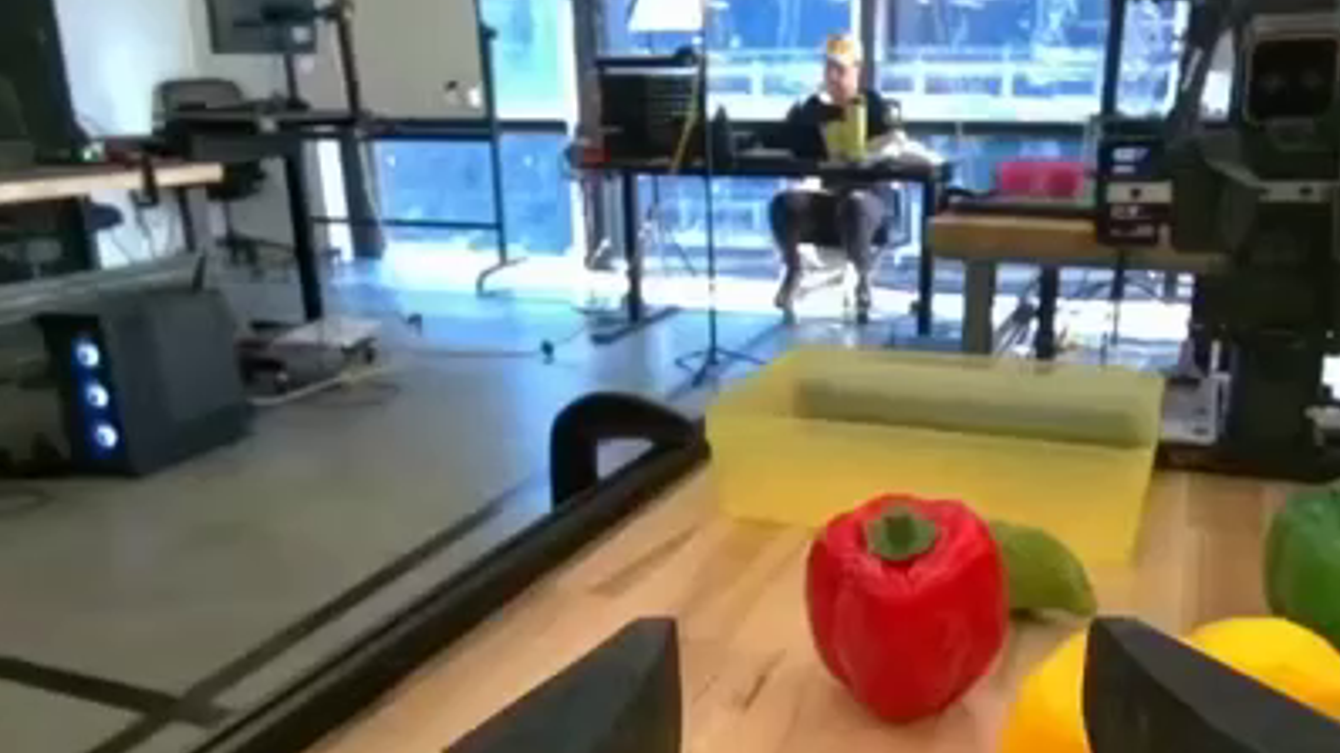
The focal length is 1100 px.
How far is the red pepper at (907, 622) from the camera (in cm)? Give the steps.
Physical size: about 8.8 cm
Opposite edges: (907, 498), (907, 720)
Size in the image = 720 - 498 = 222 px
Depth = focal length * physical size / size in the image = 1100 * 8.8 / 222 = 43.6 cm
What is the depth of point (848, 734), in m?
0.437
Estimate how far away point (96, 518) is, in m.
3.024
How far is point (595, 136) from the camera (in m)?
4.079
